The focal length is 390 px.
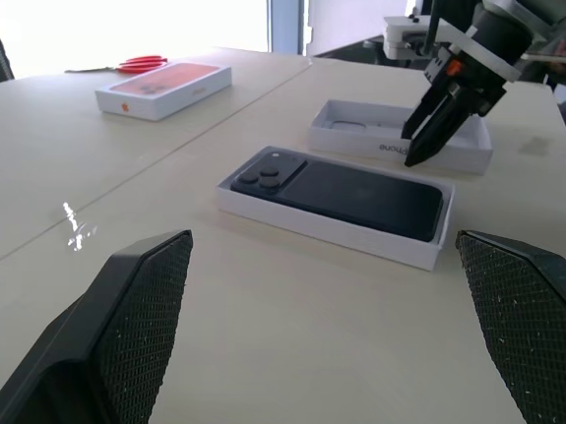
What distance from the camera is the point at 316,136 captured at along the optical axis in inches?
15.72

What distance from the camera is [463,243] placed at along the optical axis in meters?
0.10

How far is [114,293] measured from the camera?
66 mm

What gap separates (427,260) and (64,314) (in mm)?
227

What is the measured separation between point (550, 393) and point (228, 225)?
24.7 centimetres

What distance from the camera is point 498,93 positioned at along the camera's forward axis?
0.993 ft

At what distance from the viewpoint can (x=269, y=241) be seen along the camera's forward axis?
282 mm

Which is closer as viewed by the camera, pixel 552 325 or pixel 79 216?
pixel 552 325

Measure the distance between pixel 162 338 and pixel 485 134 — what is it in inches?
15.44

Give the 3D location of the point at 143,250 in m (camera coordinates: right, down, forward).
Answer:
(-0.029, 0.008, 0.080)

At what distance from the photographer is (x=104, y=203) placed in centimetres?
32.2

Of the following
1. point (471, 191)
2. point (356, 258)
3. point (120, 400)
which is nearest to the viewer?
point (120, 400)

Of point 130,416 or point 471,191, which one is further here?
point 471,191

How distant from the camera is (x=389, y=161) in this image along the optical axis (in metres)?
0.38

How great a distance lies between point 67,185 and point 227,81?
0.31m

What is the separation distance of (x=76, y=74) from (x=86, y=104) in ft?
0.61

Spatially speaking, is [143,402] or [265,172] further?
[265,172]

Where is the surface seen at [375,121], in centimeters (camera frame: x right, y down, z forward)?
(10.9, -10.7, 45.3)

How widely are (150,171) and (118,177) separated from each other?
0.03 metres

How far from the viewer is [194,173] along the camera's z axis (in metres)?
0.36

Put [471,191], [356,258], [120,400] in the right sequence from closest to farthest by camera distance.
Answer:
[120,400] < [356,258] < [471,191]

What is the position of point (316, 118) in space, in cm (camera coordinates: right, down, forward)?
(3.6, -10.2, 41.9)

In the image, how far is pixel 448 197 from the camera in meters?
0.30
